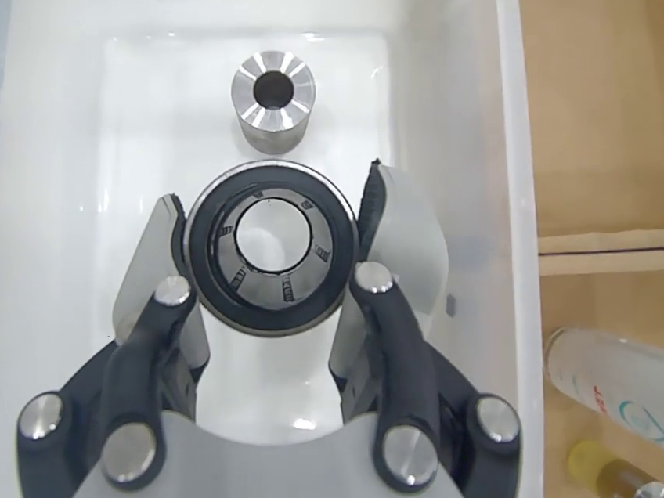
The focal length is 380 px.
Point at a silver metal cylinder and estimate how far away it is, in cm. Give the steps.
Location: (272, 91)
Edges: (233, 102), (313, 102)
Apparent size = 313 - 233 = 80 px
Real size ~ 3.6 cm
Depth = focal length * real size / apparent size = 380 * 3.6 / 80 = 17.1 cm
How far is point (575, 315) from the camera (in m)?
0.204
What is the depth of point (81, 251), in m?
0.209
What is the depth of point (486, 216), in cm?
13.1
